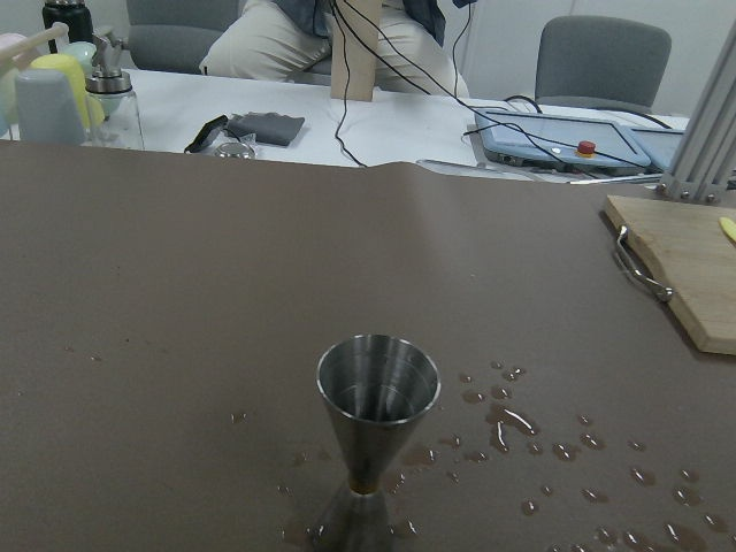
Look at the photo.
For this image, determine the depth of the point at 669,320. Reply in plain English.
The point at 669,320 has a depth from the camera of 44.3 centimetres.

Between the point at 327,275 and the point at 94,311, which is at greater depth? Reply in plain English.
Between the point at 94,311 and the point at 327,275, the one that lies farther from the camera is the point at 327,275.

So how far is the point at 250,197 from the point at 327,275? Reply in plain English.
The straight-line distance between the point at 250,197 and the point at 327,275 is 15.6 centimetres.

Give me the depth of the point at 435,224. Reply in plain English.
Looking through the camera, the point at 435,224 is about 53.9 centimetres away.

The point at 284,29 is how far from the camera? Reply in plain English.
The distance from the camera to the point at 284,29 is 135.6 centimetres.

